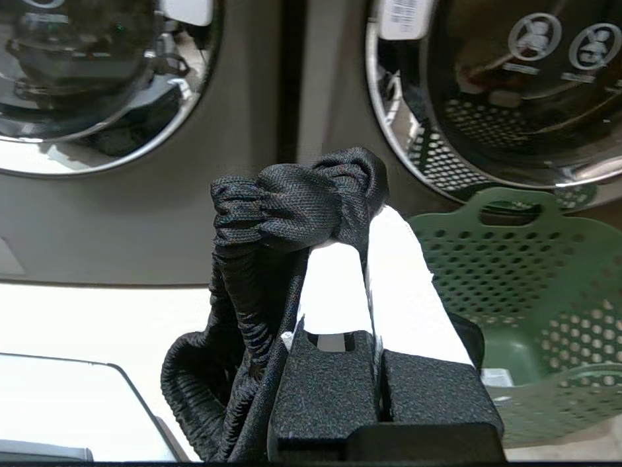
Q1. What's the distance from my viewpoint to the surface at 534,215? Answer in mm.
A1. 649

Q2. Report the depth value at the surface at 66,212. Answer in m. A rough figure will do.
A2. 0.71

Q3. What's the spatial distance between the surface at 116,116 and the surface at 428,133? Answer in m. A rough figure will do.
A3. 0.42

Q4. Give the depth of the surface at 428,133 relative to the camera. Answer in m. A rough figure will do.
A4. 0.57

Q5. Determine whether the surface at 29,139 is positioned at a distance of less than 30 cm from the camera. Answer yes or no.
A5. No

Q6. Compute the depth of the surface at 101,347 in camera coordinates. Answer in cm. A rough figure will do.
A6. 79

